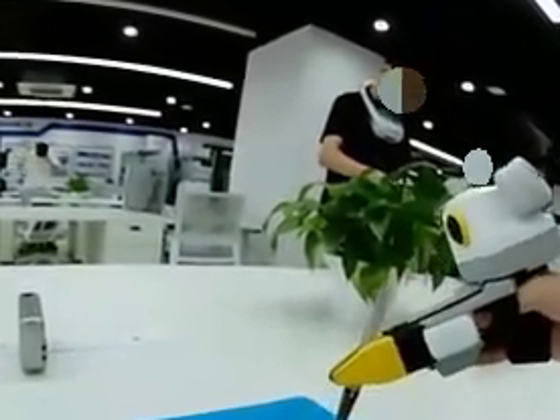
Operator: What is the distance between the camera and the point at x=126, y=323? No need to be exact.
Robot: I'd say 63 centimeters.
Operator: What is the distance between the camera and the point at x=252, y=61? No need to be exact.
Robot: I'd say 396 centimeters.
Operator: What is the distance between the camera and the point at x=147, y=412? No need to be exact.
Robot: I'd say 37 centimeters.
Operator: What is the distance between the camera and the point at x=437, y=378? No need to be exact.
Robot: I'd say 57 centimeters.
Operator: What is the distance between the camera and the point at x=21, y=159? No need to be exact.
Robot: I'd say 453 centimeters.
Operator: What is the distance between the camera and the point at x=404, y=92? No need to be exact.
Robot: I'd say 162 centimeters.
